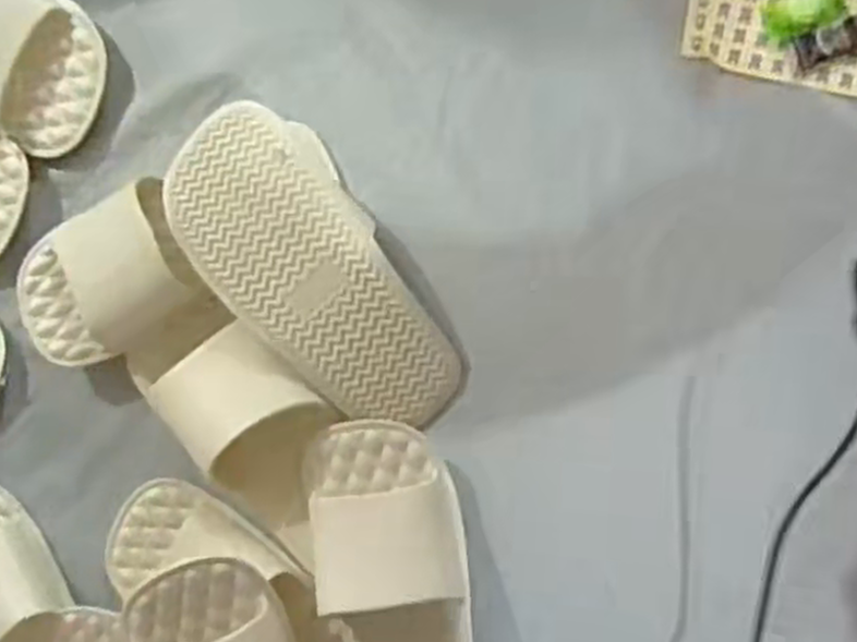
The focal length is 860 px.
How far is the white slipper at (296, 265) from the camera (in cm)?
57.0
